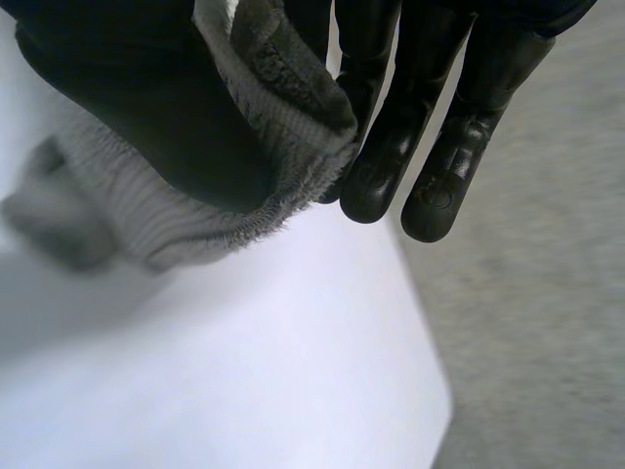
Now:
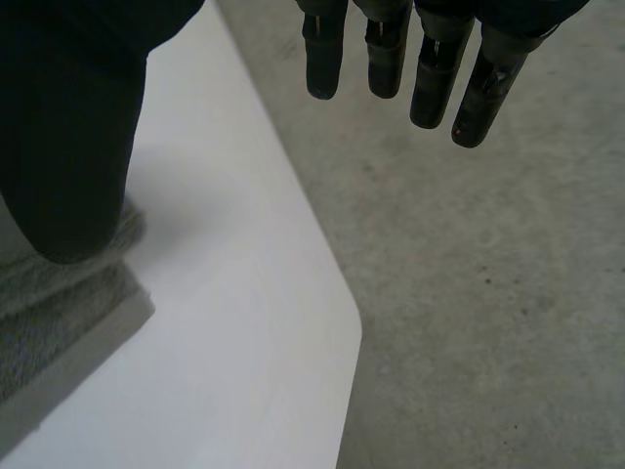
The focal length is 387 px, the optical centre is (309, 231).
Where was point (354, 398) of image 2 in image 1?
out of view
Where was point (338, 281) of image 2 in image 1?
[434, 367]
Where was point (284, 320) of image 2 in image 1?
[387, 390]
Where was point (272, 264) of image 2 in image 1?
[383, 347]
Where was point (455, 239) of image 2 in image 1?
[542, 350]
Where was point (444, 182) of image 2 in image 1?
[533, 300]
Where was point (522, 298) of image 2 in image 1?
[610, 417]
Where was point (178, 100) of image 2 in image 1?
[336, 234]
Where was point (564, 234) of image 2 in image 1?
out of view
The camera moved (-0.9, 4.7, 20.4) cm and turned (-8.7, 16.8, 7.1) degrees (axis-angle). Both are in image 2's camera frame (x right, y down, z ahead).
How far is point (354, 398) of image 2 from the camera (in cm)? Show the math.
Same point in image 1: out of view, so can't triangulate
Depth ≈ 72.8 cm
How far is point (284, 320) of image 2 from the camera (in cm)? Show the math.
Same point in image 1: (387, 390)
Lens distortion: small
Without the rotation = (387, 390) rotated by (8.7, -16.8, -7.1) degrees = (286, 319)
Shift in x = 286 - 284 = 2 px, too small to triangulate
Depth ≈ 40.8 cm
